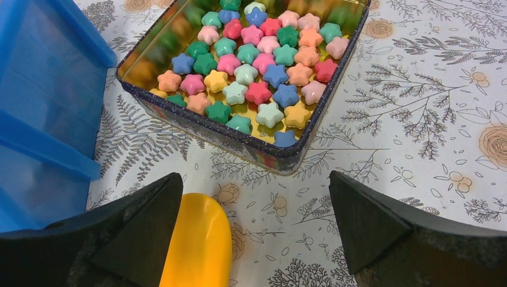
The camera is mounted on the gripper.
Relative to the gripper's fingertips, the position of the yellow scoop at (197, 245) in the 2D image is lower.
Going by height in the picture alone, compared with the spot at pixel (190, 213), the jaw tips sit higher.
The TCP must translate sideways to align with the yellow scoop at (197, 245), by 3.6 centimeters to the left.
